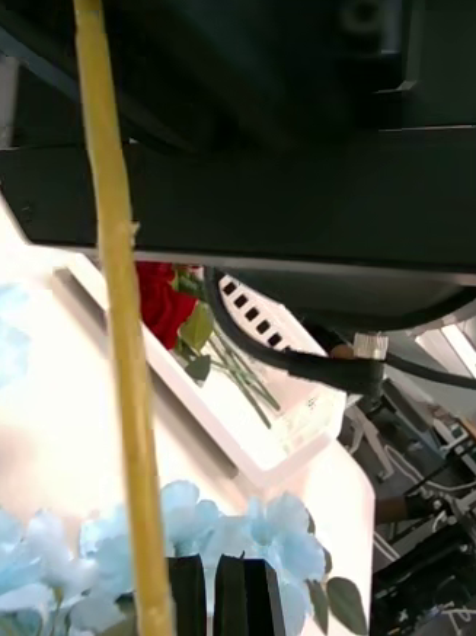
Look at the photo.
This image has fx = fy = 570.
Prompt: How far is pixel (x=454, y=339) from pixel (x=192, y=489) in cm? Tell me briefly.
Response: Straight line: 20.6 cm.

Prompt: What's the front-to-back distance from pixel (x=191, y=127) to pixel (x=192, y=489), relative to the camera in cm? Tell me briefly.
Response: I'd say 31.1 cm.

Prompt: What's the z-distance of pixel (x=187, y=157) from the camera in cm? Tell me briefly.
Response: It's about 9.2 cm away.

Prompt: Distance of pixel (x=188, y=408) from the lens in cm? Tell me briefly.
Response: Depth: 65.4 cm.

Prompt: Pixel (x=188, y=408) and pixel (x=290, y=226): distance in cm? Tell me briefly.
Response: My estimate is 58.3 cm.

